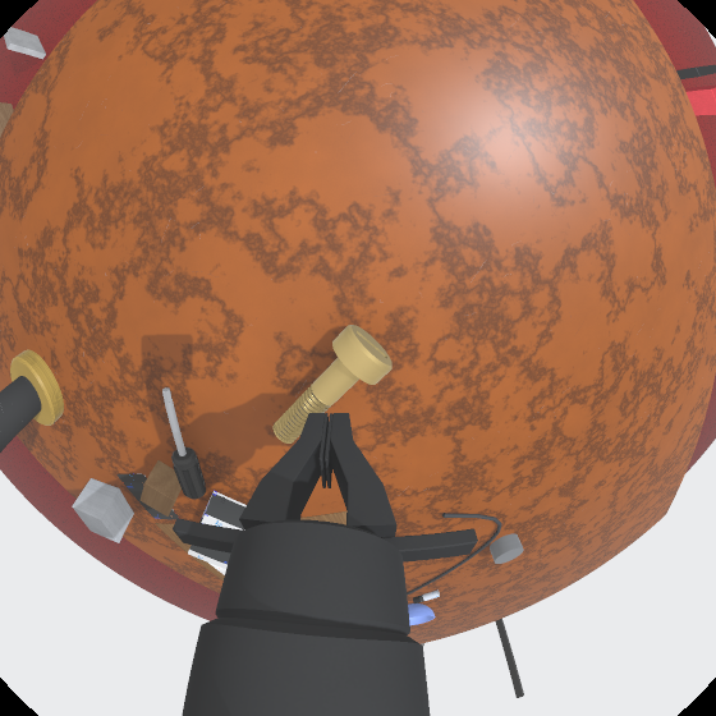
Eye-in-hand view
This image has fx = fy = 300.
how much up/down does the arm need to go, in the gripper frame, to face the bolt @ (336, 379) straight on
up by 0.003 metres
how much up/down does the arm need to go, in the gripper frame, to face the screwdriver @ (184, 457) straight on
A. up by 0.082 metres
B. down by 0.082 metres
B. down by 0.082 metres
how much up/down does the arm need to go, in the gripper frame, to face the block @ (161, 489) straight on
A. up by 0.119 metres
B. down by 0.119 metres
B. down by 0.119 metres
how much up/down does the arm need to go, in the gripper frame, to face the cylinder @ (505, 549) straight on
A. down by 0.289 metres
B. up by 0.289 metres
A. down by 0.289 metres
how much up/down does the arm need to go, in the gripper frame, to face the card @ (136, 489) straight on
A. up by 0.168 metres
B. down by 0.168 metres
B. down by 0.168 metres
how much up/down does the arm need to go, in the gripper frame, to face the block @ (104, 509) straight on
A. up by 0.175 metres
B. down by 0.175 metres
B. down by 0.175 metres
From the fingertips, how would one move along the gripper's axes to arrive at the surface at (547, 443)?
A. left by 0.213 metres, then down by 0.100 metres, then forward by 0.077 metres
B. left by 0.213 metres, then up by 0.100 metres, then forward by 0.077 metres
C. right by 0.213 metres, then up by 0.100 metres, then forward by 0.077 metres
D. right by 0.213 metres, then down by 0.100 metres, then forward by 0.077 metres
D. right by 0.213 metres, then down by 0.100 metres, then forward by 0.077 metres
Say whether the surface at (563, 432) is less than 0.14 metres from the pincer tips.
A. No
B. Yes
A. No
